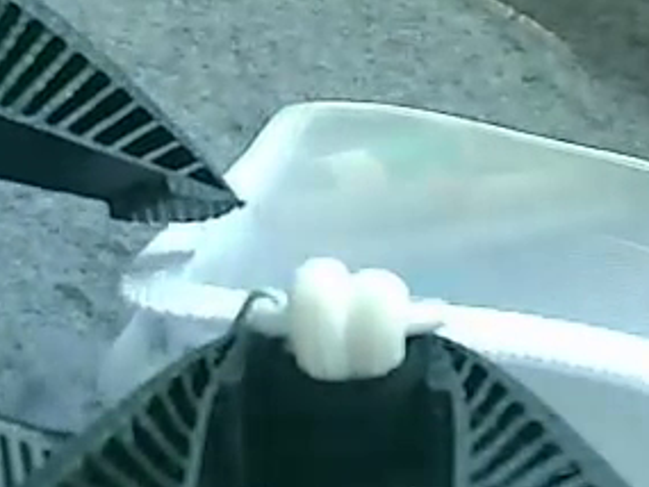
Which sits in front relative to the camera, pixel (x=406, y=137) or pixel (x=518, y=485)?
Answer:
pixel (x=518, y=485)
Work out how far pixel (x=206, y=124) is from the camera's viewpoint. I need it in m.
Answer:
0.323 metres
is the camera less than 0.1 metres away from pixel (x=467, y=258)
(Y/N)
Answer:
N
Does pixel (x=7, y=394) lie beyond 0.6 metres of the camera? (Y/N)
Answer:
N
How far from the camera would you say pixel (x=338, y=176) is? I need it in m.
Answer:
0.293 metres
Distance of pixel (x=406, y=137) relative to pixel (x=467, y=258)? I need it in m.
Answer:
0.051 metres
